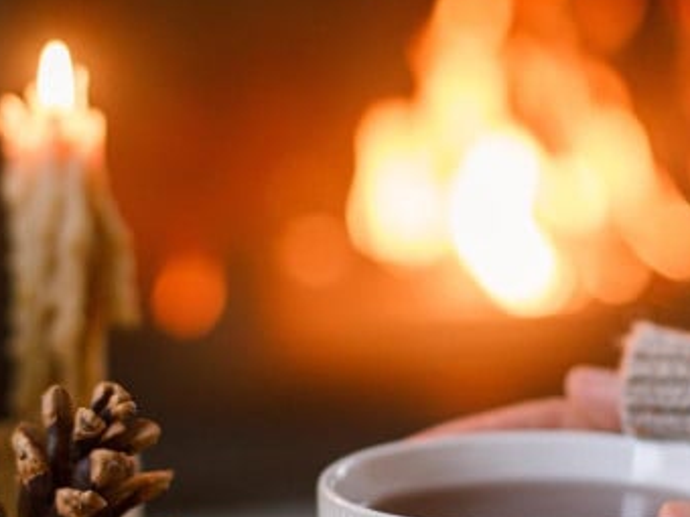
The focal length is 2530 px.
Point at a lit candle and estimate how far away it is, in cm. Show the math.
Position in the image: (59, 236)
Endpoints: (51, 41), (76, 398)
Apparent size = √((76 − 51)² + (398 − 41)²) = 358 px
Physical size ≈ 9.6 cm
Depth = focal length × physical size / apparent size = 2530 × 9.6 / 358 = 67.8 cm
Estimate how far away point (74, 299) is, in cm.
67.2
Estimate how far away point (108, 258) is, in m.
0.685
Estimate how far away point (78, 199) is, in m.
0.676
